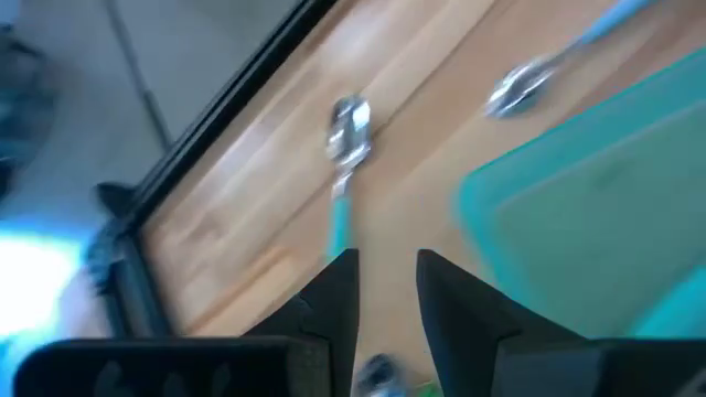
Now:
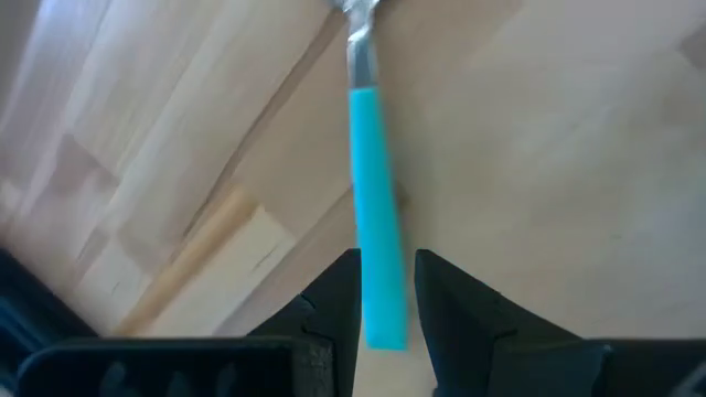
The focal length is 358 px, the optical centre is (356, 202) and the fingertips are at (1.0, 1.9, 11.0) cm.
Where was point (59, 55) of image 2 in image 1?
[223, 172]
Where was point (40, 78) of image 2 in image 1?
[211, 181]
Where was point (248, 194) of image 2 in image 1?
[283, 247]
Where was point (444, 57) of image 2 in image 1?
[381, 189]
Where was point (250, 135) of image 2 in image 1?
[291, 218]
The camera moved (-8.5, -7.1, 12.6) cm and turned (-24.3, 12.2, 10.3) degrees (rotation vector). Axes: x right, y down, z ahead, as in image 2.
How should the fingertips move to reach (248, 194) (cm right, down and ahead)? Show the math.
Same point in image 1: (283, 247)
Lens distortion: small
Corrected for the turn = (283, 247) rotated by (24.3, -12.2, -10.3) degrees = (190, 111)
Disparity in y = 111 − 194 = -83 px
Pixels from centre = 111 − 202 = -91 px
Depth = (focal length × move down − pixels from centre × move ahead) / disparity = (358 × (-7.1) − (-91) × 12.6) / (-83) = (-2541.8 − (-1146.6)) / (-83) = -1395.2 / (-83) = 16.8 cm
Right of the camera = (x − centre x) × depth / focal length = (248 − 356) × 16.8 / 358 = -5.1 cm
Down from the camera = (y − centre y) × depth / focal length = (194 − 202) × 16.8 / 358 = -0.4 cm
Offset = (right, down, depth) − fingertips = (-5.1, -0.4, 16.8) − (1.0, 1.9, 11.0) = (-6.1, -2.3, 5.8) cm
Between the fingers? no
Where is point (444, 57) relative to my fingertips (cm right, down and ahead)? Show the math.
Same point in image 1: (381, 189)
Lens distortion: small
Corrected for the turn = (381, 189) rotated by (24.3, -12.2, -10.3) degrees = (284, 26)
Disparity in x = 284 − 444 = -160 px
Pixels from centre = 284 − 356 = -72 px
Depth = (focal length × move right − pixels from centre × move ahead) / disparity = (358 × (-8.5) − (-72) × 12.6) / (-160) = (-3043 − (-907.2)) / (-160) = -2135.8 / (-160) = 13.3 cm
Right of the camera = (x − centre x) × depth / focal length = (444 − 356) × 13.3 / 358 = 3.3 cm
Down from the camera = (y − centre y) × depth / focal length = (57 − 202) × 13.3 / 358 = -5.4 cm
Offset = (right, down, depth) − fingertips = (3.3, -5.4, 13.3) − (1.0, 1.9, 11.0) = (2.3, -7.3, 2.3) cm
Between the fingers? no
